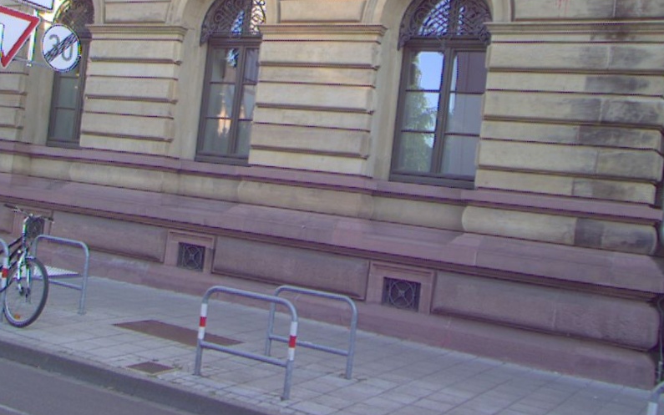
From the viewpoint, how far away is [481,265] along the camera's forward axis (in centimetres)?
917

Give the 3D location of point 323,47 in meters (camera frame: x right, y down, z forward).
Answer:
(-0.12, -1.95, 10.45)

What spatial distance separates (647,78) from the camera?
343 inches

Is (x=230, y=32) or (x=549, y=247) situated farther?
(x=230, y=32)

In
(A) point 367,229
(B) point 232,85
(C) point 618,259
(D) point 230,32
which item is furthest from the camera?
(B) point 232,85

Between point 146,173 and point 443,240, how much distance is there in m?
4.43

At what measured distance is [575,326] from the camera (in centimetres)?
869

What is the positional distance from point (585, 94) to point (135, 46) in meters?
6.37

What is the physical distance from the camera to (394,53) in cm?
1044

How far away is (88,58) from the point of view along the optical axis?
485 inches

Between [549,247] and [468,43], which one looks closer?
[549,247]

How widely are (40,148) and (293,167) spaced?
203 inches

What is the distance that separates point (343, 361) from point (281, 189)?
324 cm

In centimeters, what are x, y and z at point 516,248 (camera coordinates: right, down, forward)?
(200, 43, 911)

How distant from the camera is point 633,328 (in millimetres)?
8443

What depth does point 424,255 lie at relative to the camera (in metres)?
9.49

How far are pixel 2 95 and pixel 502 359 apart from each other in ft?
29.9

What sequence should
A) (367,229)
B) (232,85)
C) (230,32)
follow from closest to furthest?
(367,229) → (230,32) → (232,85)

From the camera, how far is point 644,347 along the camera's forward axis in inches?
331

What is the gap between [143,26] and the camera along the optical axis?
11862mm

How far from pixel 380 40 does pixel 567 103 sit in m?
2.46

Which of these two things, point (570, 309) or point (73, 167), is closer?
point (570, 309)

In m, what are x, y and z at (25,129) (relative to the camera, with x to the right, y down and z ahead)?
(-5.02, -1.23, 13.21)
